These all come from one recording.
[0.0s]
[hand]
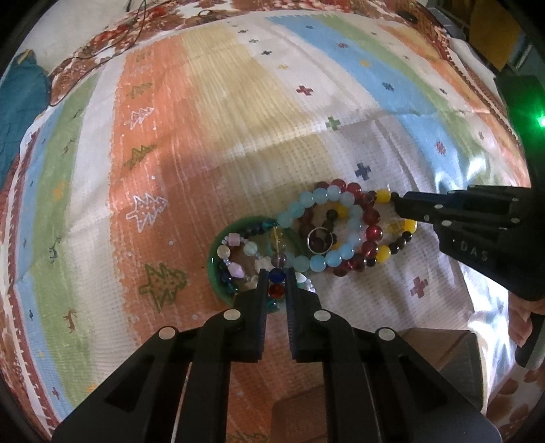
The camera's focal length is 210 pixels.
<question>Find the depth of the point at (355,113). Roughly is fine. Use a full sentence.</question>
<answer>Seen from the camera, the point at (355,113) lies at a depth of 8 inches.</answer>
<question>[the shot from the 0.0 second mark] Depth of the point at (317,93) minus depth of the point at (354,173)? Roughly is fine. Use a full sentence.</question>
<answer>Taking the point at (354,173) as the reference, the point at (317,93) is farther away by 1 inch.</answer>
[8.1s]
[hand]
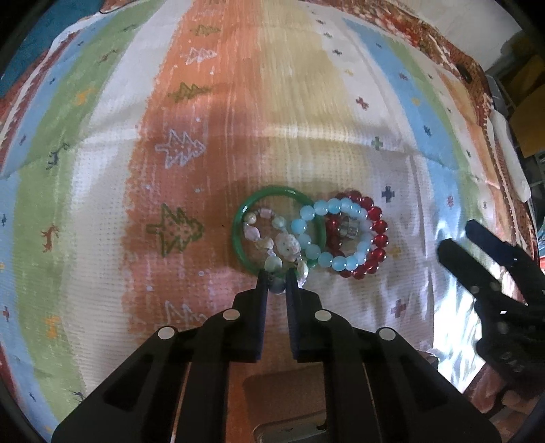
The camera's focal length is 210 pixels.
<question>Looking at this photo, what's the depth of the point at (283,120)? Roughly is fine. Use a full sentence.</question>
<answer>The point at (283,120) is at a depth of 7 inches.</answer>
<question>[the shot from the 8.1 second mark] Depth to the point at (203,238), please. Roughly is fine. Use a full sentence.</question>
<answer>The range from the camera to the point at (203,238) is 6 inches.</answer>
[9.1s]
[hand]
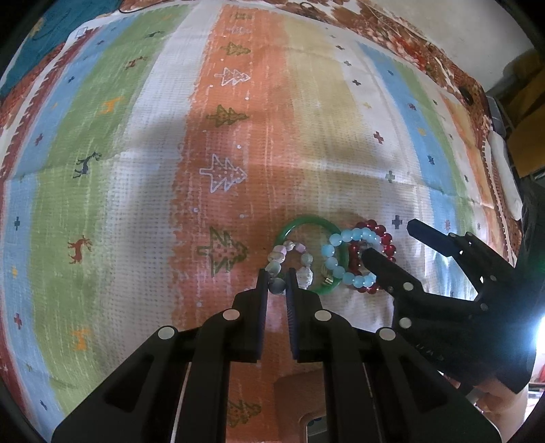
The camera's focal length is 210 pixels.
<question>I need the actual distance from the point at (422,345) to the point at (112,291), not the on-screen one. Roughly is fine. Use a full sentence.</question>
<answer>The point at (422,345) and the point at (112,291) sit about 8 inches from each other.</answer>
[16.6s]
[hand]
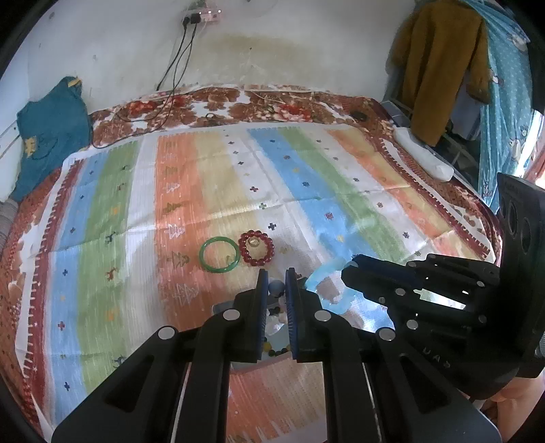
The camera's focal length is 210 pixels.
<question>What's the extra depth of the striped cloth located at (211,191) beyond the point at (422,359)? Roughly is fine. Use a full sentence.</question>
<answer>The depth gap between the point at (422,359) and the farther striped cloth located at (211,191) is 16 inches.</answer>
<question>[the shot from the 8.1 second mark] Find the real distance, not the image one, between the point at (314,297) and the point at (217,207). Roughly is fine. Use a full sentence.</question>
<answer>The direct distance between the point at (314,297) and the point at (217,207) works out to 4 inches.</answer>
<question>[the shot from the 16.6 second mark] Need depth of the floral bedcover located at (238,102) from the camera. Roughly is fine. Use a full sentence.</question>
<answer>By my estimate, the floral bedcover located at (238,102) is 31 inches from the camera.</answer>
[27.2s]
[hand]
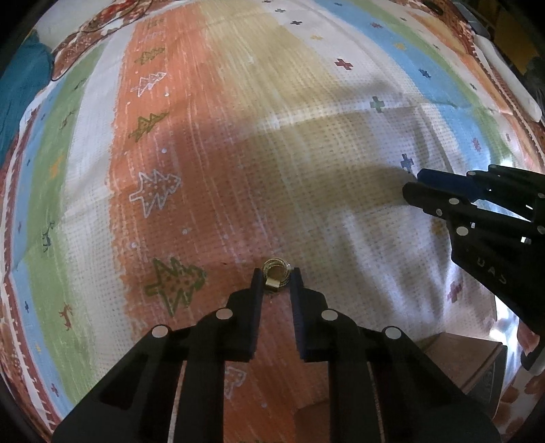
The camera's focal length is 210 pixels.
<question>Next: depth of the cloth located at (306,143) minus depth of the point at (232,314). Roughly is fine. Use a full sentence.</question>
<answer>Along the optical axis, the cloth located at (306,143) is offset behind the point at (232,314) by 2 inches.</answer>
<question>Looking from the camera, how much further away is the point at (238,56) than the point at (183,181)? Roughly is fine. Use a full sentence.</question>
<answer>Taking the point at (183,181) as the reference, the point at (238,56) is farther away by 1 inch.</answer>
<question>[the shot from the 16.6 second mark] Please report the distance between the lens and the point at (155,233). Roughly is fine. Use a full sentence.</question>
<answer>Relative to the camera, the point at (155,233) sits at a depth of 14 inches.</answer>
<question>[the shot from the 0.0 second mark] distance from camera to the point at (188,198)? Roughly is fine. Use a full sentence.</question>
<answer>By my estimate, the point at (188,198) is 6 inches from the camera.</answer>
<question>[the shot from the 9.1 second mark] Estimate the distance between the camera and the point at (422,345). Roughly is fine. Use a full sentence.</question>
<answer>From where the picture was taken, the point at (422,345) is about 3 inches away.</answer>
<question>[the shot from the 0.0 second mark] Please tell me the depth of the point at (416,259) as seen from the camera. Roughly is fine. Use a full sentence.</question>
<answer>Measured from the camera, the point at (416,259) is 6 inches away.</answer>
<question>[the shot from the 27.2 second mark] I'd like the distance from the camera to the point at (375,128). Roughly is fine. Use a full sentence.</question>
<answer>Relative to the camera, the point at (375,128) sits at a depth of 5 inches.</answer>
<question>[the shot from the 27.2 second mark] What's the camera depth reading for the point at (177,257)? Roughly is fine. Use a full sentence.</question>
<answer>The image puts the point at (177,257) at a depth of 5 inches.</answer>
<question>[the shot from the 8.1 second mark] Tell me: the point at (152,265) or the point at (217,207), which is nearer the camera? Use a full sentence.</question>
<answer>In the depth comparison of the point at (152,265) and the point at (217,207), the closer one is the point at (152,265).</answer>
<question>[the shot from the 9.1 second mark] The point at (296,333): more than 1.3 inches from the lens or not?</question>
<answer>yes</answer>
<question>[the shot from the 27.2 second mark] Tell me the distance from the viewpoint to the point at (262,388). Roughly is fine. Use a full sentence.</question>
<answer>The distance between the camera and the point at (262,388) comes out to 4 inches.</answer>
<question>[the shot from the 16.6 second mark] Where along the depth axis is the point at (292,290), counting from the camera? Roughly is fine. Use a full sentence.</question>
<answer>The point at (292,290) lies at roughly 4 inches from the camera.</answer>
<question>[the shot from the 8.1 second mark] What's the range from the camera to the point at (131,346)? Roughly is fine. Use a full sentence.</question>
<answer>The estimated depth of the point at (131,346) from the camera is 4 inches.</answer>
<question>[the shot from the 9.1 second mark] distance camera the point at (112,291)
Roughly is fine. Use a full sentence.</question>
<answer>From the lens, the point at (112,291) is about 5 inches away.</answer>
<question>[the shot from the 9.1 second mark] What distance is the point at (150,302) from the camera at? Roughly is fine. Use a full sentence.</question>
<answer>The point at (150,302) appears at a camera distance of 5 inches.</answer>
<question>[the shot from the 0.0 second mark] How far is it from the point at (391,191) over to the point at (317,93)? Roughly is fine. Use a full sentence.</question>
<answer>The distance separating the point at (391,191) and the point at (317,93) is roughly 5 inches.</answer>
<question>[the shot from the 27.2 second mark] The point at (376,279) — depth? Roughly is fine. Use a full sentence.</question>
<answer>From where the picture was taken, the point at (376,279) is about 5 inches away.</answer>
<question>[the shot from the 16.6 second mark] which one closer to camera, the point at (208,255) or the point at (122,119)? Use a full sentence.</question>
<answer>Between the point at (208,255) and the point at (122,119), the one more in the foreground is the point at (208,255).</answer>
